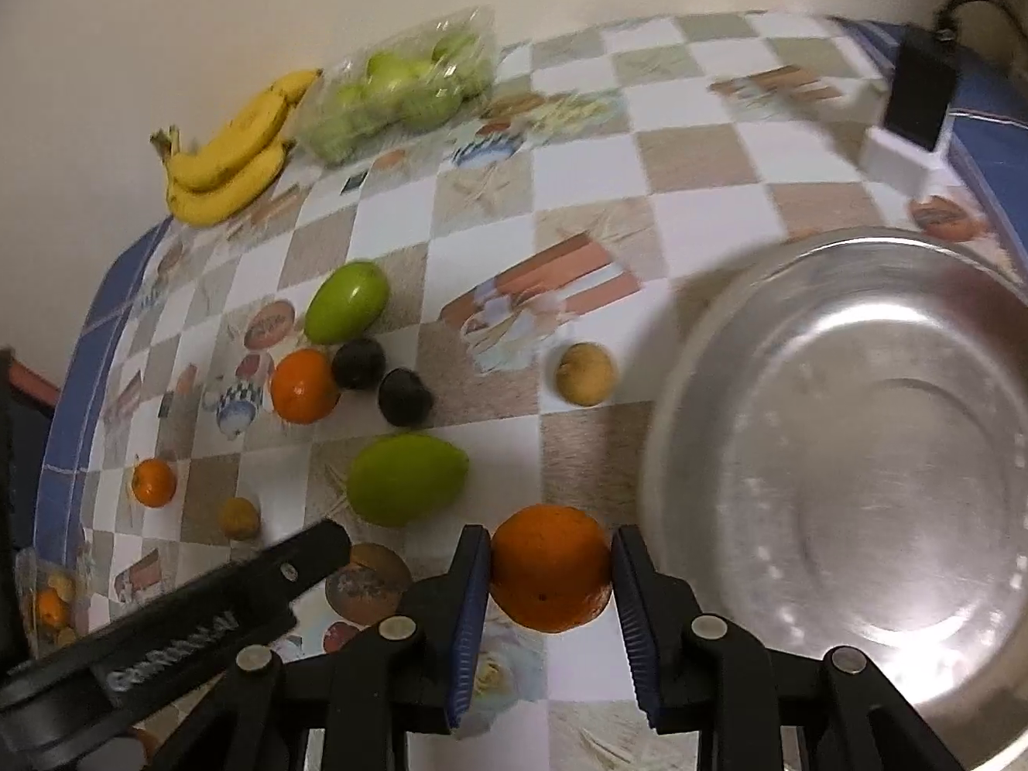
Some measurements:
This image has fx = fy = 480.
> Suppose a depth sensor read the green mango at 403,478 as exactly as far away as the orange at 549,554, and the reading for the orange at 549,554 was accurate. Was the reading for the green mango too low or too high?
A. too high B. too low
B.
> Assuming identical actual sizes, which would cover fewer pixels: the green mango or the orange at 549,554?
A. the green mango B. the orange
A.
